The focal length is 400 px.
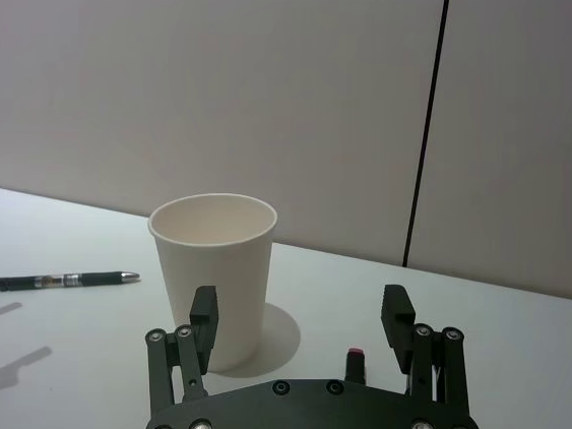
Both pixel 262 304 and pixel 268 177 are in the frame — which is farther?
pixel 268 177

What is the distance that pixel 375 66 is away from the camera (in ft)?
1.233

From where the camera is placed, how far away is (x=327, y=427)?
104mm

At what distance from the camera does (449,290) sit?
40.4 centimetres

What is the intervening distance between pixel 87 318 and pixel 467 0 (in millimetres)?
422

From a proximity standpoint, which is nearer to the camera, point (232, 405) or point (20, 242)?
point (232, 405)

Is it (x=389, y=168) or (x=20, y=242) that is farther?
(x=20, y=242)

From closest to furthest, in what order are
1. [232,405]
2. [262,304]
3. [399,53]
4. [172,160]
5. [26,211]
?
1. [232,405]
2. [262,304]
3. [399,53]
4. [172,160]
5. [26,211]

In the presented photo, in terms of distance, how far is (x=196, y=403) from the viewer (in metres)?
0.113

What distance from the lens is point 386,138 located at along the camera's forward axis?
1.311 feet

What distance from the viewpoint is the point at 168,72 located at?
0.450 meters

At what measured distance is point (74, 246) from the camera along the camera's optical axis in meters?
0.461

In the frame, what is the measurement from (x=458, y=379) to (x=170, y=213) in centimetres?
23.5

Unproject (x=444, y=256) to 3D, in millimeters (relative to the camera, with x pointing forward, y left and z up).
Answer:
(428, -168, -45)

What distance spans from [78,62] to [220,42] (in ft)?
0.660

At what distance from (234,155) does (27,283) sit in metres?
0.249

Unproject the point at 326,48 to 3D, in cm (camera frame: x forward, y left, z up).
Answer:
(38.4, -3.9, 16.0)

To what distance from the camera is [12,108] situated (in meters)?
0.549

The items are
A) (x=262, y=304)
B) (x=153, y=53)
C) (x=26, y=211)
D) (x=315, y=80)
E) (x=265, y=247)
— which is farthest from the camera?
(x=26, y=211)

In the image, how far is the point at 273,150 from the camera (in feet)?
1.461

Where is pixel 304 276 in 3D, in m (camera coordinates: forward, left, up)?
(0.422, -0.019, -0.065)

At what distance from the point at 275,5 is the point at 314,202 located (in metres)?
0.206

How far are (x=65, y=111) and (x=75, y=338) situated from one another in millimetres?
336
